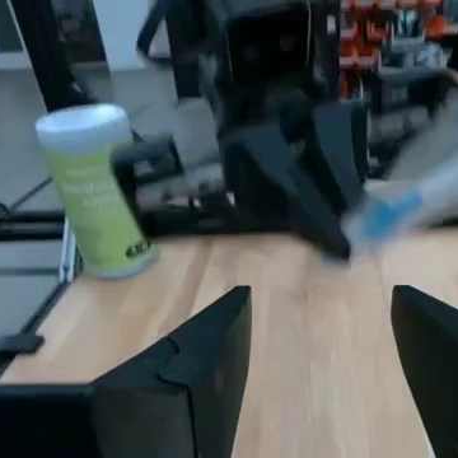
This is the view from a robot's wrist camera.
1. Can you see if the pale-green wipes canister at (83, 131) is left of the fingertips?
Yes
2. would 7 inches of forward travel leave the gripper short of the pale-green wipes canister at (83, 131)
Yes
